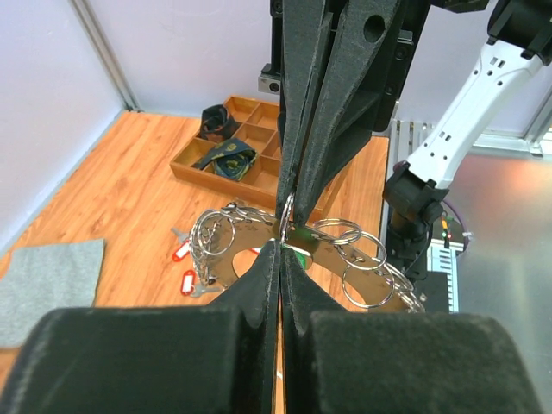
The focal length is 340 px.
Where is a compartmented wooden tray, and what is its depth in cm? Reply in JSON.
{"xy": [255, 116], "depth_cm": 81.7}
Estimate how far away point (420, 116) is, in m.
0.78
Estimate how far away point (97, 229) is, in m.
0.68
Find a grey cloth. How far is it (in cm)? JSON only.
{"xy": [53, 276], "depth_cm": 59.9}
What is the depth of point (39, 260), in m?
0.62
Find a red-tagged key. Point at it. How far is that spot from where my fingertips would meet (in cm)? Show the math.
Where the fingertips would meet: pixel (279, 252), depth ≈ 14.9 cm
Red-tagged key: pixel (188, 279), depth ≈ 59.1 cm
Ahead = object depth − fingertip depth = 59.1 − 14.9 = 44.2 cm
Right of the fingertips ≈ -16.2 cm
Down from the fingertips ≈ 10.4 cm
Straight-line distance = √(ahead² + right² + down²) = √(44.2² + (-16.2)² + 10.4²) = 48.2 cm
